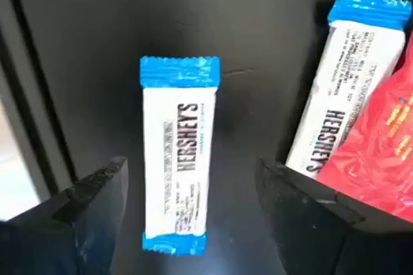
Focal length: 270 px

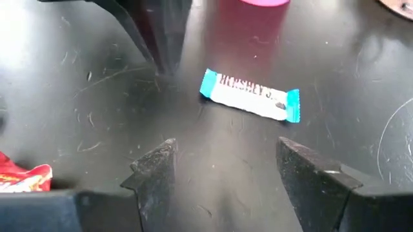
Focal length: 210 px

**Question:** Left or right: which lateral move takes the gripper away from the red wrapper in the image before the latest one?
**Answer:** Left.

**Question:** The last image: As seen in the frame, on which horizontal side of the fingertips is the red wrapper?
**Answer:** Left.

